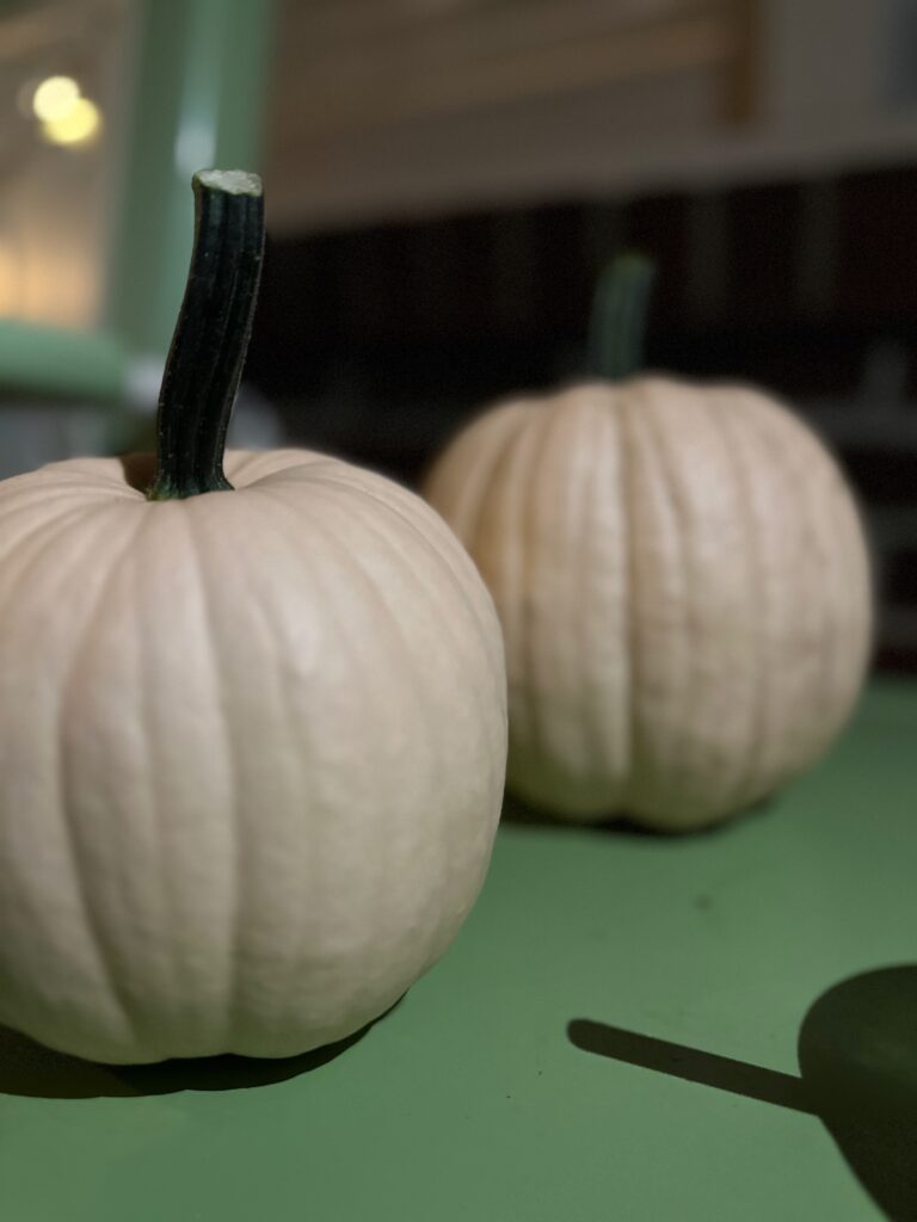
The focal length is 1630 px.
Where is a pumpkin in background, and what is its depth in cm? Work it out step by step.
Position in the image: (660, 584)
Edge pixels: (607, 276), (724, 814)
Apparent size = √((724 − 607)² + (814 − 276)²) = 551 px
Real size ≈ 11.7 cm
Distance from the camera = focal length × real size / apparent size = 1630 × 11.7 / 551 = 34.6 cm
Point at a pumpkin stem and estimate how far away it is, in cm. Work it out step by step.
Position in the image: (210, 337)
Edge pixels: (182, 495), (238, 170)
Apparent size = √((238 − 182)² + (495 − 170)²) = 330 px
Real size ≈ 5.4 cm
Distance from the camera = focal length × real size / apparent size = 1630 × 5.4 / 330 = 26.7 cm
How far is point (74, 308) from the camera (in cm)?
47.7
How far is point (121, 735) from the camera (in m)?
0.24
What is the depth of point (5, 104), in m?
0.50
